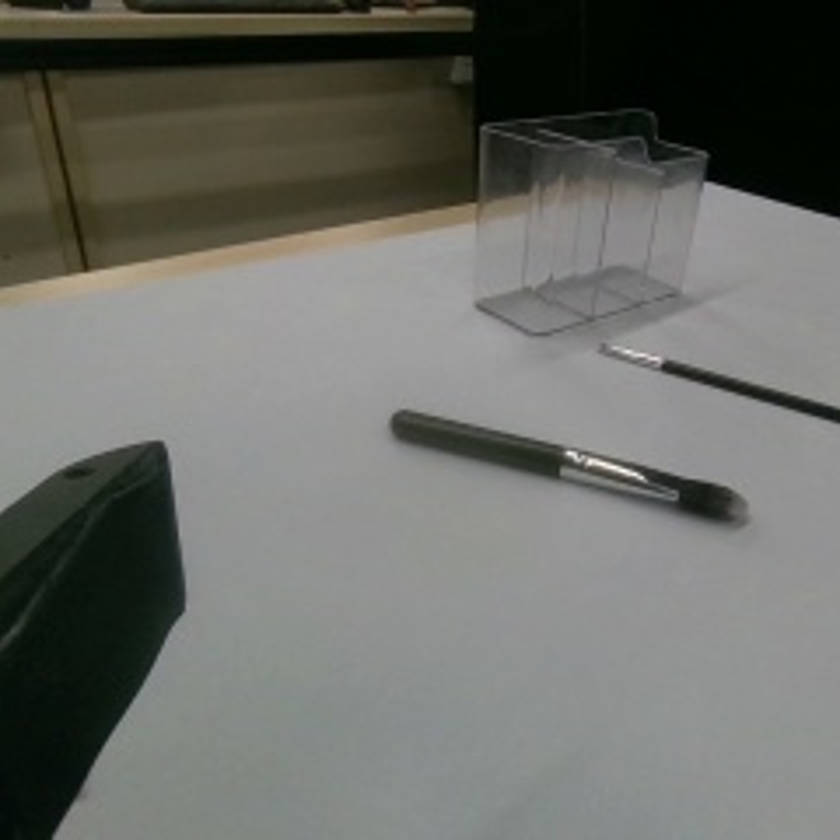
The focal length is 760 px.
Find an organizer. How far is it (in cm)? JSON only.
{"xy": [589, 187], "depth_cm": 37.5}
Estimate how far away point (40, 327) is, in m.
0.39
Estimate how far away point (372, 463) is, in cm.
29.8
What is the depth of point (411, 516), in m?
0.27
